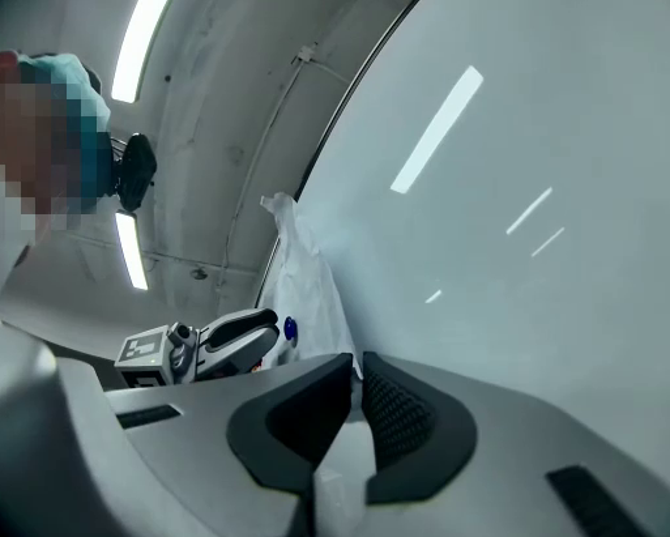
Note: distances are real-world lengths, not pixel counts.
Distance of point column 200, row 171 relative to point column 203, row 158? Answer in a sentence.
Measured point to point, point column 203, row 158 and point column 200, row 171 are 0.13 m apart.
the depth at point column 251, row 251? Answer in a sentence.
The camera sees point column 251, row 251 at a depth of 2.33 m.
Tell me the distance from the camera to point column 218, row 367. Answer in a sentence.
From where the picture was taken, point column 218, row 367 is about 0.19 m away.
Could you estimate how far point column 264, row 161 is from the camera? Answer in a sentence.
The distance between the lens and point column 264, row 161 is 1.51 m.
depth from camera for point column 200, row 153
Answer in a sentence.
Along the camera's viewing axis, point column 200, row 153 is 1.45 m out.
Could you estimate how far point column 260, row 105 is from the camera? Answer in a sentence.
The camera sees point column 260, row 105 at a depth of 1.27 m.
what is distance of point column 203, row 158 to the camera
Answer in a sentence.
The estimated depth of point column 203, row 158 from the camera is 1.49 m.
